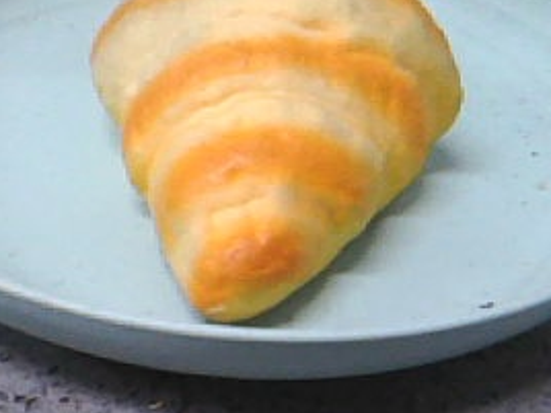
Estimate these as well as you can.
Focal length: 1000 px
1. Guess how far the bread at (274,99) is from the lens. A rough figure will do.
21 cm
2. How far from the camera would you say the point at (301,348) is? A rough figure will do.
16 cm
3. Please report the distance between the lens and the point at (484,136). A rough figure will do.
27 cm
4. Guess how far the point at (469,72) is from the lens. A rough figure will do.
30 cm
